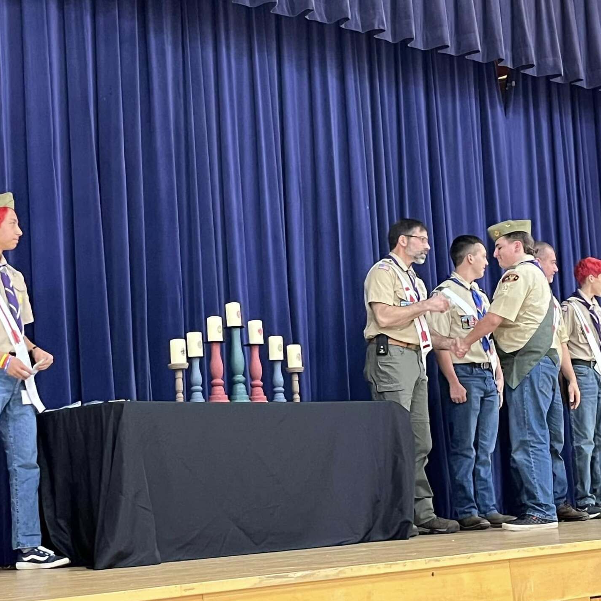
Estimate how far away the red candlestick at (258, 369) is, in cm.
441.4
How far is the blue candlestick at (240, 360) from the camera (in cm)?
436.3
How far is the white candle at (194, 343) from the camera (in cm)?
431.6
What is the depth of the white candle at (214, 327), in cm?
434.6
